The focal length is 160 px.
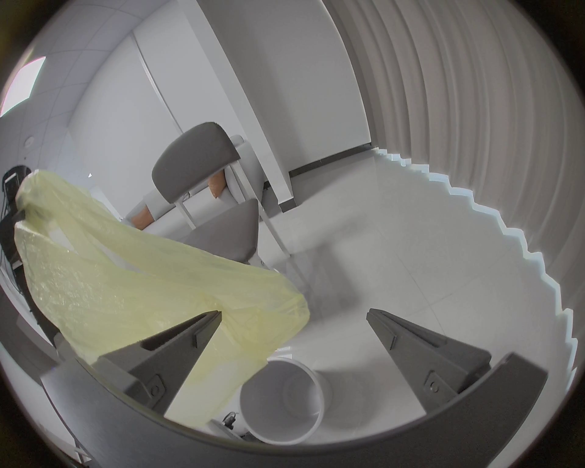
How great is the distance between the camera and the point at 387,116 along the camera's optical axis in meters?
1.123

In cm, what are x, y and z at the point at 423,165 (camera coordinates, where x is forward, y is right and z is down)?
(102.1, 109.5, -57.4)

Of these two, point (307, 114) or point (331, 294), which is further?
point (307, 114)

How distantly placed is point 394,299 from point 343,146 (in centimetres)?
175.3

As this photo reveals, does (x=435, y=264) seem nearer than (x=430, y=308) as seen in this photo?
No

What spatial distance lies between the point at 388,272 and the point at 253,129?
115.4cm

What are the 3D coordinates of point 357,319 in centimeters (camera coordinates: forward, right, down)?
(54.3, 25.3, 33.2)

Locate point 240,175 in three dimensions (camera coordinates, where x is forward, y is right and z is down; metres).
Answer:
(0.610, -0.211, -0.243)

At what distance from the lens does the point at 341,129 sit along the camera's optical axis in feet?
5.133

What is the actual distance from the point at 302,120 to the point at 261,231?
127.3 cm

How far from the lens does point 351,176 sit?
1.390 meters

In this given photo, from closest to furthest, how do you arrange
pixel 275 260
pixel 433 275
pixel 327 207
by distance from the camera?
pixel 433 275
pixel 275 260
pixel 327 207

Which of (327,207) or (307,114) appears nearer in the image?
(327,207)

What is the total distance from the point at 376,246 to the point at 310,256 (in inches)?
14.06

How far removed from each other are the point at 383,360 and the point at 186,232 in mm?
1645

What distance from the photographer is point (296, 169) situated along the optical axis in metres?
1.842

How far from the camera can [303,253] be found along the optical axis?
91.8 cm

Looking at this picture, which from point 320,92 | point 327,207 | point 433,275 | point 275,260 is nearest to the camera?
point 433,275

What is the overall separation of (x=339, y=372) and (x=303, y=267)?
20.69 inches

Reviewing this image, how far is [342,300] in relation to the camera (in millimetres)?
627

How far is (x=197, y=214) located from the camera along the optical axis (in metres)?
1.206

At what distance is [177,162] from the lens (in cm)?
51.1

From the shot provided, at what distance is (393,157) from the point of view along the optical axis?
1.361 meters
